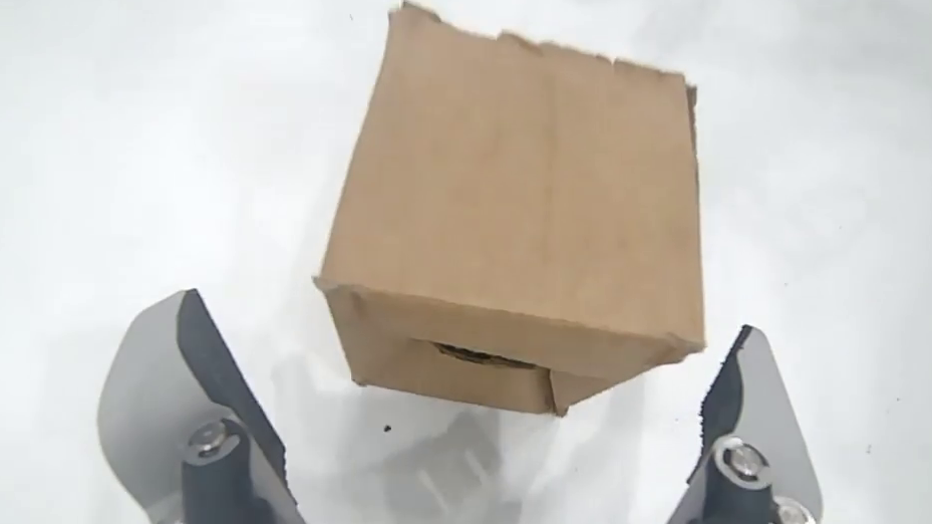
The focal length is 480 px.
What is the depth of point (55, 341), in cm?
15.3
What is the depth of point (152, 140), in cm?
18.3
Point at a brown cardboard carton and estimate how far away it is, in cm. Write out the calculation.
Pixel: (514, 253)
Edge pixels: (345, 183), (701, 276)
Size in pixels = sqrt((701 - 345)**2 + (276 - 183)**2) = 368 px
Actual size ~ 7.6 cm
Depth = focal length * actual size / size in pixels = 480 * 7.6 / 368 = 9.9 cm
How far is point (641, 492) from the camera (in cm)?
16.7
